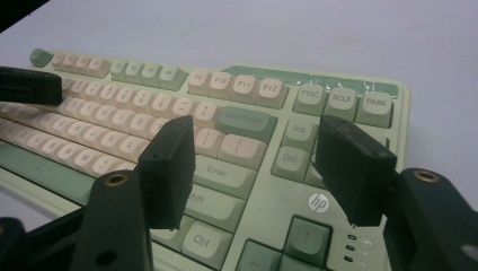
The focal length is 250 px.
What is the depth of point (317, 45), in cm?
24.0
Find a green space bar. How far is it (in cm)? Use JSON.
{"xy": [53, 176], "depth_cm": 16.8}
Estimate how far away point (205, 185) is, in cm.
14.5
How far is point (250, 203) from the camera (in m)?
0.13
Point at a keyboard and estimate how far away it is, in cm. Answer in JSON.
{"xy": [264, 223], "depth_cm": 12.7}
